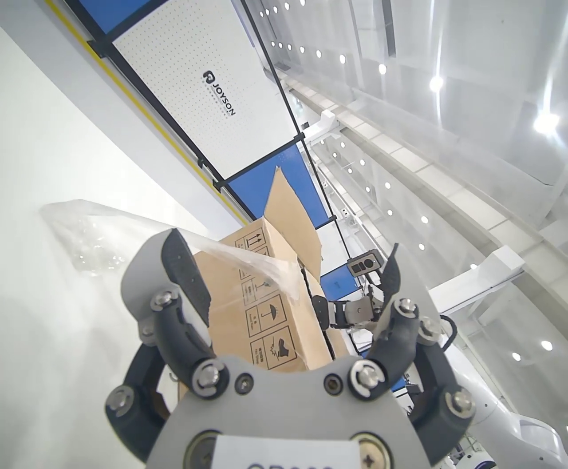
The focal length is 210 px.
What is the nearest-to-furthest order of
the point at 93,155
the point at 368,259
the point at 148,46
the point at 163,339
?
the point at 163,339
the point at 93,155
the point at 368,259
the point at 148,46

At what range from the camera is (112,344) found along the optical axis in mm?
200

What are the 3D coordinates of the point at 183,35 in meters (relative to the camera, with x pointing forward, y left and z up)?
(1.524, 0.828, 1.526)

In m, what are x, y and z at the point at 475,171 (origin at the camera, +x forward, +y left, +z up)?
(6.320, -5.765, 1.972)

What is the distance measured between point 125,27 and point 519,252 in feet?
27.61

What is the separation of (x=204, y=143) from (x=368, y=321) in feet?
7.59

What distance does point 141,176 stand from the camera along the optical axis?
359 millimetres

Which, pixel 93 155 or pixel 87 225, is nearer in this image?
pixel 87 225

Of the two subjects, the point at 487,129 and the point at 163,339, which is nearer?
the point at 163,339

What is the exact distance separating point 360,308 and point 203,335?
1.089 ft

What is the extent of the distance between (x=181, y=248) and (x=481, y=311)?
31.934 feet

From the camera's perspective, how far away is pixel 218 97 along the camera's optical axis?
1891 mm

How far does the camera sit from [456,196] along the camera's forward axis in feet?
21.55

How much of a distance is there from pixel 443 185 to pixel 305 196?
6406 mm

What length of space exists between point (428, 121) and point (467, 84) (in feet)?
5.35

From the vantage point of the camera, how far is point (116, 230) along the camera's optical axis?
0.877ft

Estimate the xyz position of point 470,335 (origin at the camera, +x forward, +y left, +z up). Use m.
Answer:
(7.166, -6.422, -3.615)

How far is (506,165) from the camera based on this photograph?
5.58m

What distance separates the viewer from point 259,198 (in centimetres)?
275.3

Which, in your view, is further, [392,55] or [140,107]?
[392,55]

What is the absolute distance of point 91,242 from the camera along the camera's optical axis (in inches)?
8.99

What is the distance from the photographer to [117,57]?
59.38 inches

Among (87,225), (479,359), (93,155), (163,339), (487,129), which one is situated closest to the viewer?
(163,339)
